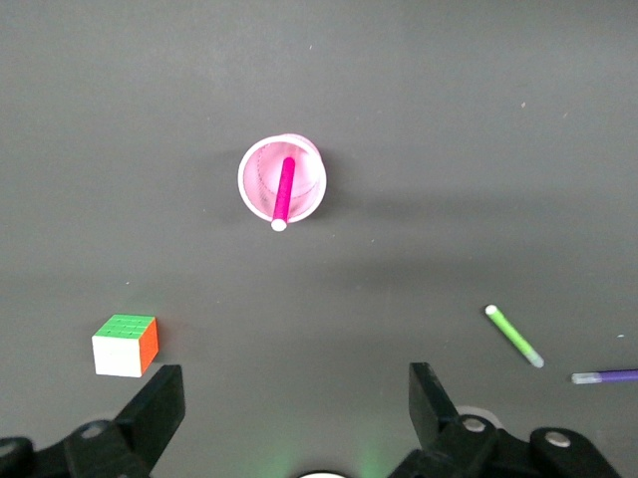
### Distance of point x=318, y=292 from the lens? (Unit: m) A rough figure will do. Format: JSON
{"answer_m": 0.55}

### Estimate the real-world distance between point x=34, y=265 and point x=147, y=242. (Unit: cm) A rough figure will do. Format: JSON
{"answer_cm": 17}

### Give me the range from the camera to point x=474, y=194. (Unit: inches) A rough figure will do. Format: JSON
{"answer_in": 20}

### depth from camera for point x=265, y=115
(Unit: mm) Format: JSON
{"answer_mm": 468}

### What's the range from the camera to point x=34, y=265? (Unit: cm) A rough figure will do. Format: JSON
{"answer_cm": 53}

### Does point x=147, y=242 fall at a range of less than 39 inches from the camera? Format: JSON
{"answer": true}

